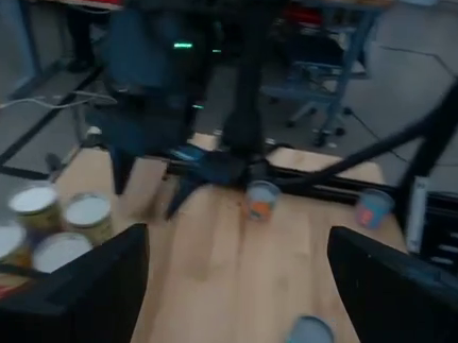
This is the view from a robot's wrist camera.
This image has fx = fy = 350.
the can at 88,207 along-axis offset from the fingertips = 36 centimeters
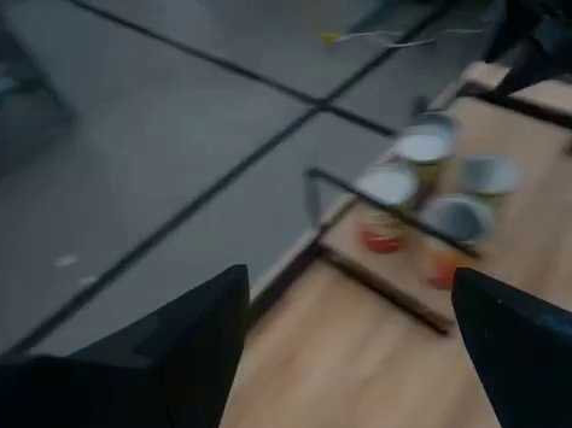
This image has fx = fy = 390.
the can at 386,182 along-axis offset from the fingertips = 35 centimeters
